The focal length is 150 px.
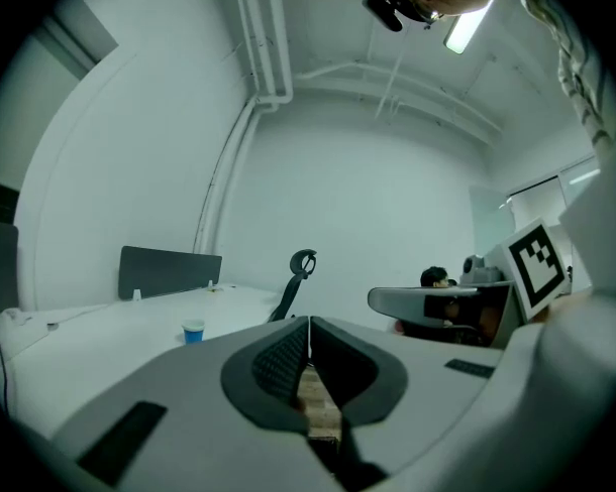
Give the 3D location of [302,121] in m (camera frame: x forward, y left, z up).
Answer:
(1.595, 0.073, 1.565)

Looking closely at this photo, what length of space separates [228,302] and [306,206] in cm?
106.8

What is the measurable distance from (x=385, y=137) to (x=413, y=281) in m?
1.770

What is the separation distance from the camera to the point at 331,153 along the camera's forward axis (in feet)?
5.024

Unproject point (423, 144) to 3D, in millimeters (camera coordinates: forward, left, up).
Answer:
(1546, -1574, 1385)

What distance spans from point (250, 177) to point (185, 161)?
73.1 centimetres

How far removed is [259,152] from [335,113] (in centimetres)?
116.3

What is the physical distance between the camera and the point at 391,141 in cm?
155.8

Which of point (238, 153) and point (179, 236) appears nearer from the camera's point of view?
point (179, 236)

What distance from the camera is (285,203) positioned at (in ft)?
4.751

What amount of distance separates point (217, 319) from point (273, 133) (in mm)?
1942

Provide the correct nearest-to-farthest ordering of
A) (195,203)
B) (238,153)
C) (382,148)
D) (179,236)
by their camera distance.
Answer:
1. (179,236)
2. (195,203)
3. (238,153)
4. (382,148)

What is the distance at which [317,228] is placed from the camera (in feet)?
4.718

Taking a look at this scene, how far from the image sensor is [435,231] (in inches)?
56.24

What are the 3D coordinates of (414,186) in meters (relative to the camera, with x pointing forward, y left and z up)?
(1.486, -1.233, 0.696)

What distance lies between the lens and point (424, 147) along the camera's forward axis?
5.052ft

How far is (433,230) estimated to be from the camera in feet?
4.693

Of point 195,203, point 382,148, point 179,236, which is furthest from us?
point 382,148

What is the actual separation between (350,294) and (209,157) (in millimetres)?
1710

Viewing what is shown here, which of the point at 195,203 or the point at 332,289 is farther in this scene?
the point at 332,289

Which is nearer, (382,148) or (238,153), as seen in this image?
(238,153)

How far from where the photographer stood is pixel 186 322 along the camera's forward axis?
1.210ft

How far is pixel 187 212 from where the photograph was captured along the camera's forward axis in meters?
0.897
